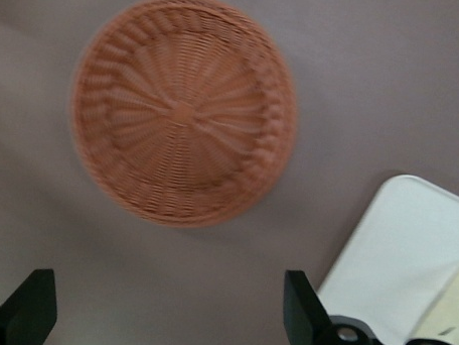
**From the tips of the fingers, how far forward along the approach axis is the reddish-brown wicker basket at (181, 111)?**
Around 38.3 cm to go.

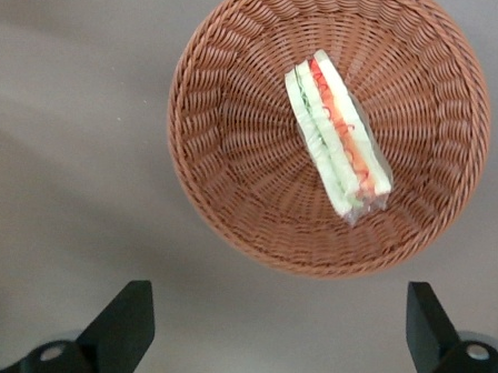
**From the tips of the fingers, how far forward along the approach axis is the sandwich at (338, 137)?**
Around 19.5 cm to go.

